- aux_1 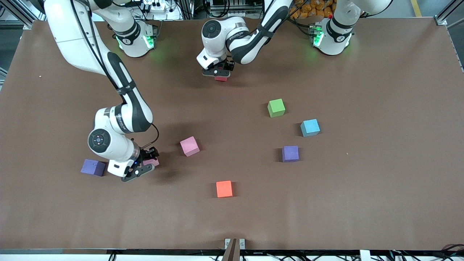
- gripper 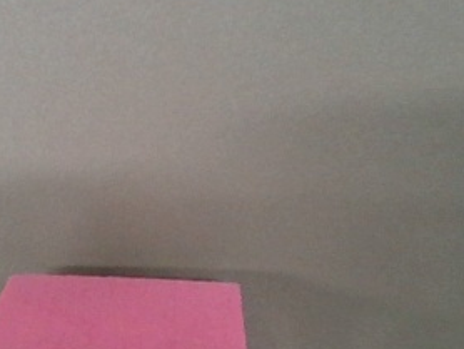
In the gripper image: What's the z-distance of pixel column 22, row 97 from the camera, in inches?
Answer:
6.3 in
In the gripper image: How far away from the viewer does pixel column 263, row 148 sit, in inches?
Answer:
6.7 in
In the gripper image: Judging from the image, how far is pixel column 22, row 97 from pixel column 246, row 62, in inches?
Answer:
2.2 in
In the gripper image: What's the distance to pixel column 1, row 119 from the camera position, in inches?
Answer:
6.3 in
